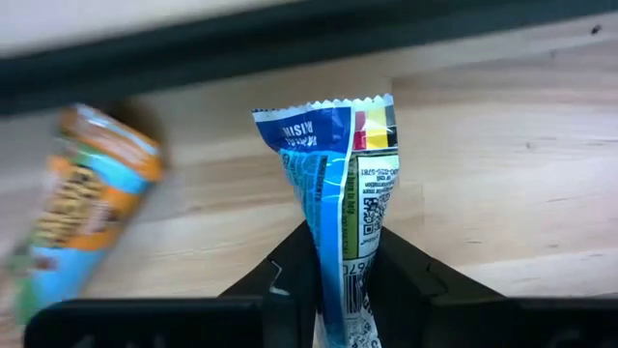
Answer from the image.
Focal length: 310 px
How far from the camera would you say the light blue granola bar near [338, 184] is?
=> 2.8 in
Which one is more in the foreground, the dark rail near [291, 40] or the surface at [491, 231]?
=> The dark rail near [291, 40]
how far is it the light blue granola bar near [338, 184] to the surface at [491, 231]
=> 4.7 in
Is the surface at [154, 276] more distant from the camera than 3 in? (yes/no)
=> Yes
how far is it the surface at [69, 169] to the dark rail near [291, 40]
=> 4.3 in
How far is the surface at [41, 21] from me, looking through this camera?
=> 4.8 in
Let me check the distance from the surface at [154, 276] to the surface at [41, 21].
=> 4.7 in
